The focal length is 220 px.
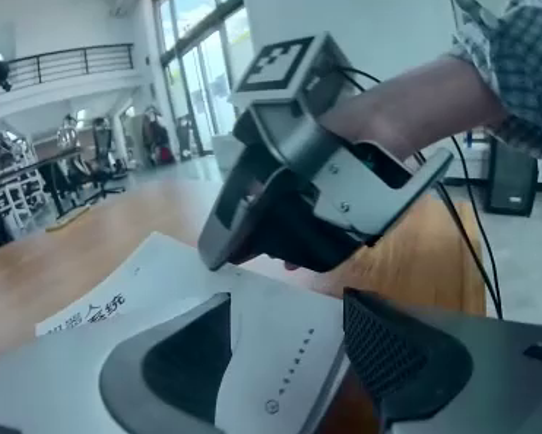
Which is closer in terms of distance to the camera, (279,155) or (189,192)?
(279,155)

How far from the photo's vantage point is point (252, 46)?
2.443 metres

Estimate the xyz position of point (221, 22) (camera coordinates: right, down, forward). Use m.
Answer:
(-0.876, -3.094, 2.741)

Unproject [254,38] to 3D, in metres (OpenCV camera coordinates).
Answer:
(-0.255, -2.329, 2.356)

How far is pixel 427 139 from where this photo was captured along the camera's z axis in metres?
0.114

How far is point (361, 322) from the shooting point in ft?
0.285

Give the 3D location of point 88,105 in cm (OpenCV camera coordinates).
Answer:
(-437.2, -243.2, 403.5)

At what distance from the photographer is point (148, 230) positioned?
1.260 ft

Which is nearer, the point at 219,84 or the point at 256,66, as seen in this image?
the point at 256,66

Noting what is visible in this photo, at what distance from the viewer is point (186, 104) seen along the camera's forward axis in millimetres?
4010

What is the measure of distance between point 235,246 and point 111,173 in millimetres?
3243

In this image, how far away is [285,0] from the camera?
6.139 ft

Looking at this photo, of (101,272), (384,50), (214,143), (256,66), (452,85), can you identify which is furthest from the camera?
(214,143)

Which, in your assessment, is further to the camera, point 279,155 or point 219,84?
point 219,84

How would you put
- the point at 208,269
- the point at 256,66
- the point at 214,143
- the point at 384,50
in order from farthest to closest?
1. the point at 214,143
2. the point at 384,50
3. the point at 208,269
4. the point at 256,66

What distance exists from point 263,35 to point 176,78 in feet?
8.214

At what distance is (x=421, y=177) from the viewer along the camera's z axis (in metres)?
0.085

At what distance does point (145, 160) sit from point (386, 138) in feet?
17.358

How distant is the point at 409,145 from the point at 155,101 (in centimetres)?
532.5

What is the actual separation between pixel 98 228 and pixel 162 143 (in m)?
4.670

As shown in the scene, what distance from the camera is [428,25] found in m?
1.281

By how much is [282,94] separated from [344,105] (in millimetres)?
42

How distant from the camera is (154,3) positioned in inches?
125.10
